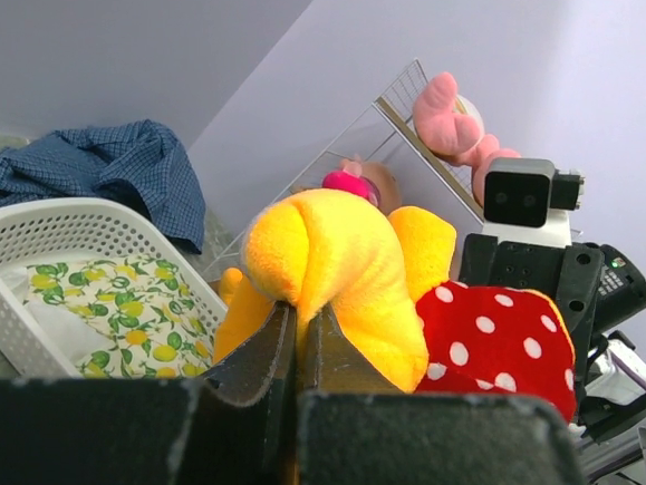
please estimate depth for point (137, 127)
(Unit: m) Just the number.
0.745
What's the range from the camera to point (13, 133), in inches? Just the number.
25.9
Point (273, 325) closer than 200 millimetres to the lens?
Yep
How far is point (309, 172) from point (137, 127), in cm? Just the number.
32.1
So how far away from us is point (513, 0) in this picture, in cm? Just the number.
76.0
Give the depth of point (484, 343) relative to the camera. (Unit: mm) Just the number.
178
